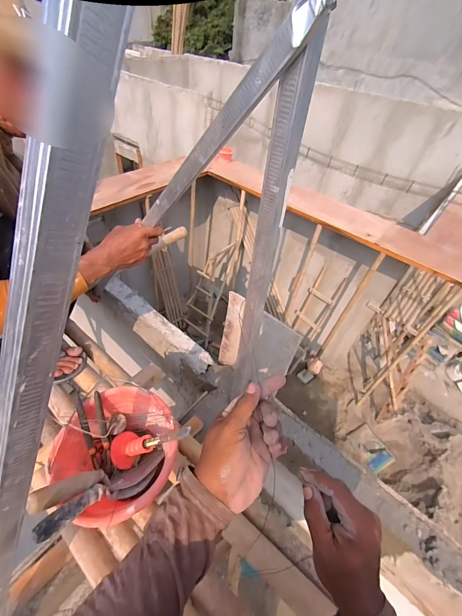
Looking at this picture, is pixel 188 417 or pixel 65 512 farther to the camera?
pixel 188 417

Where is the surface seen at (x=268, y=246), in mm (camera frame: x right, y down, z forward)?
(62, -101, 468)

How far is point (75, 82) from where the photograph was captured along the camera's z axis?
14.4 cm

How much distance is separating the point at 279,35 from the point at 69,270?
31.4cm

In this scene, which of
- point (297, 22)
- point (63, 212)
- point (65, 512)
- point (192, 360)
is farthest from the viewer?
point (192, 360)

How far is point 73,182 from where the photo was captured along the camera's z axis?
0.169 m

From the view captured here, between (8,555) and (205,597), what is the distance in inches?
15.35

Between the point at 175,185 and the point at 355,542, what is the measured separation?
56.5 centimetres

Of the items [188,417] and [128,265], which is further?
[188,417]

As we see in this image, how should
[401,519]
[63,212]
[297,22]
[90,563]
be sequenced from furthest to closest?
[401,519] → [90,563] → [297,22] → [63,212]

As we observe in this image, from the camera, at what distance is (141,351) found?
4.192ft

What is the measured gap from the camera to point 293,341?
29.57 inches

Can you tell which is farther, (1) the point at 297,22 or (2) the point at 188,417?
(2) the point at 188,417

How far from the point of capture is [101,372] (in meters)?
0.836

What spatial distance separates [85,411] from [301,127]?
2.095 ft

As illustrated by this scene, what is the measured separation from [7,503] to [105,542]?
43.0 centimetres

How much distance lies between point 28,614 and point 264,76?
3.381 ft

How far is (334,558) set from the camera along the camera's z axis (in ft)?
0.991

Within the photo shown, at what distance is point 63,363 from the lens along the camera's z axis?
2.571 feet

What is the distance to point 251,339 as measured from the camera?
644 millimetres

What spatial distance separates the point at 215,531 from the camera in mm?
293

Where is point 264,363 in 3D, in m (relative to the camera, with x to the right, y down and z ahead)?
(0.105, 0.172, 0.883)

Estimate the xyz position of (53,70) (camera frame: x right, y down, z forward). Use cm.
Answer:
(-8.8, -11.8, 13.8)
